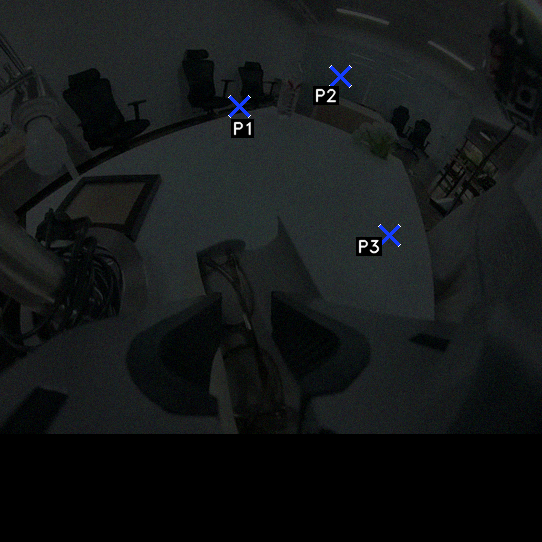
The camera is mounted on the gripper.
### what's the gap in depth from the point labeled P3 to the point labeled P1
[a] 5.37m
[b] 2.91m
[b]

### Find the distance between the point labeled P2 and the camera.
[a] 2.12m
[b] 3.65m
[b]

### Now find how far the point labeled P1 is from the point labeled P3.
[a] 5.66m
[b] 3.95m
[b]

